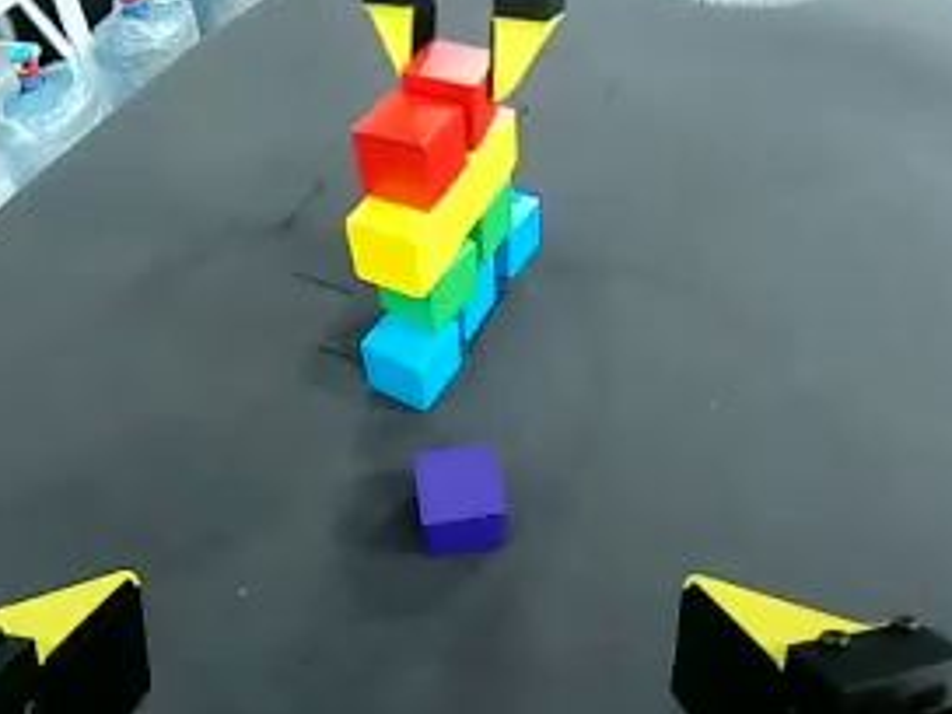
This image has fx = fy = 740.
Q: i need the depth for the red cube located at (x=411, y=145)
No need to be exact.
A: It's 25 cm away.
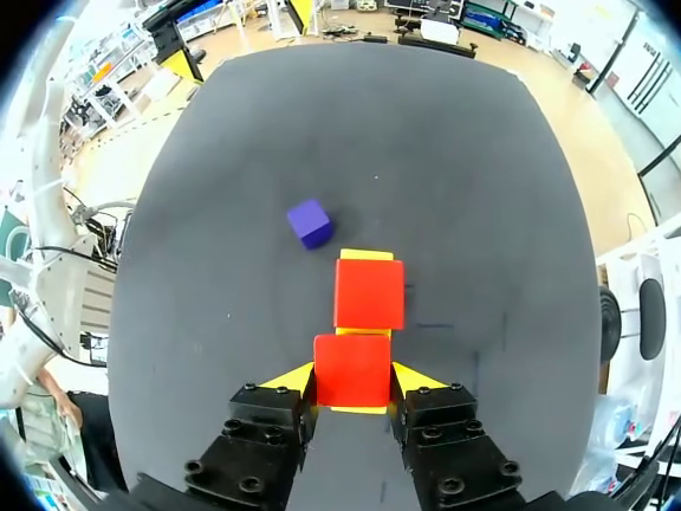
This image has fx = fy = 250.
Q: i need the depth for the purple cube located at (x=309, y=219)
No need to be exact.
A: It's 21 cm away.
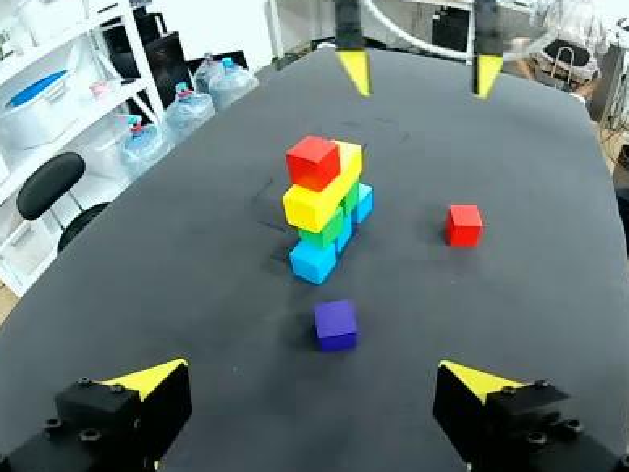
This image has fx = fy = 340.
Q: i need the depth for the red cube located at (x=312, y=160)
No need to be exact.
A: It's 25 cm away.
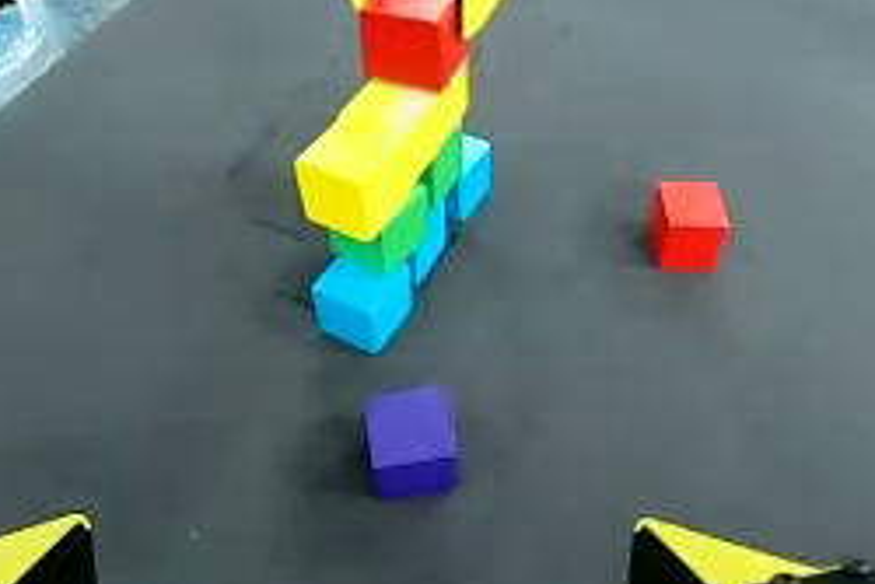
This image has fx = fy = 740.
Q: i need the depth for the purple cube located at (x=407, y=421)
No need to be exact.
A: It's 26 cm away.
